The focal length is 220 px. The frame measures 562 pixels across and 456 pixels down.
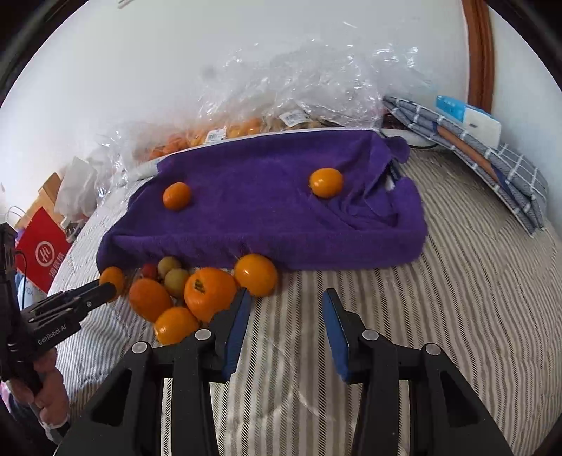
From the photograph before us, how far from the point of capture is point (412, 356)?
0.205ft

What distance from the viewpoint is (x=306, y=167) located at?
10.48 inches

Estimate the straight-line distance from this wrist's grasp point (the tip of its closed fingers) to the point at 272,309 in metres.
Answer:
0.04

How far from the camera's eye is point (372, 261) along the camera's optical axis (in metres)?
0.15

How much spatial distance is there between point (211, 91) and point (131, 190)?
0.28 m

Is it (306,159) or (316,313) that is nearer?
(316,313)

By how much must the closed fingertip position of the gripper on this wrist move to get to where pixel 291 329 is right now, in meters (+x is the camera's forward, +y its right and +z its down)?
(0.016, 0.004, 0.029)

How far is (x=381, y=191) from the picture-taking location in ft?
0.68

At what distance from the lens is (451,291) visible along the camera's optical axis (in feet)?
0.44

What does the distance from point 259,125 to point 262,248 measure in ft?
1.00

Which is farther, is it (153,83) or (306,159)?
(153,83)

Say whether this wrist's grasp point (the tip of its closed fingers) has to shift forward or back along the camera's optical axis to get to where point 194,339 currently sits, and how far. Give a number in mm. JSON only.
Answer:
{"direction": "back", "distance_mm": 59}

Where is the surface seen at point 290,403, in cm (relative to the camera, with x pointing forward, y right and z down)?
(10.8, 0.4, 10.4)

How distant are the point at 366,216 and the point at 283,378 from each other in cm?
15.4

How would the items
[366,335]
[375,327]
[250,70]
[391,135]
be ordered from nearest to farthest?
[366,335] < [375,327] < [391,135] < [250,70]

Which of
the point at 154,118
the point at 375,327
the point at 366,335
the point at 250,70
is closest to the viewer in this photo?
the point at 366,335

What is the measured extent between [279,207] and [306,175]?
6.0cm

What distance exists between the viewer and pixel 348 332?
7.6 centimetres

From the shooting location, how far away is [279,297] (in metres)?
0.16

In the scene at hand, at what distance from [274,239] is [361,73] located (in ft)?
0.98

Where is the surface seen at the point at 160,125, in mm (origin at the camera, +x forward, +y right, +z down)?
(396, -286, -262)

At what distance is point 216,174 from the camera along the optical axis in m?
0.31

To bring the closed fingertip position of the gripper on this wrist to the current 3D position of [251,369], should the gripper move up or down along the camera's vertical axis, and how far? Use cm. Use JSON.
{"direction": "down", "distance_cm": 5.3}

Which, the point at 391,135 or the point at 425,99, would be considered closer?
the point at 391,135

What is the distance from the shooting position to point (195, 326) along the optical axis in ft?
0.47

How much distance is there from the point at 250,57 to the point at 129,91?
34.1cm

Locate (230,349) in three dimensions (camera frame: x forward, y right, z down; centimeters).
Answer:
(7.0, -2.0, 4.1)
